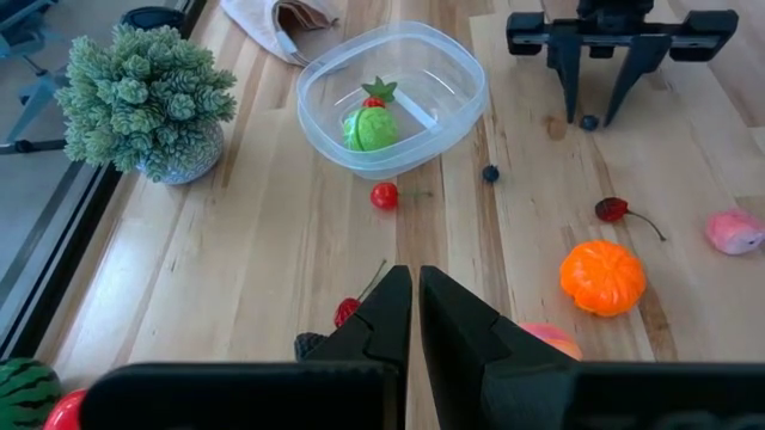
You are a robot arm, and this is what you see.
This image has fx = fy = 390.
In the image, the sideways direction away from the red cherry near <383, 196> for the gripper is right.
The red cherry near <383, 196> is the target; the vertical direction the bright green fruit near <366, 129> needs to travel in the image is down.
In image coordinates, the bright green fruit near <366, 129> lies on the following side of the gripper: left.
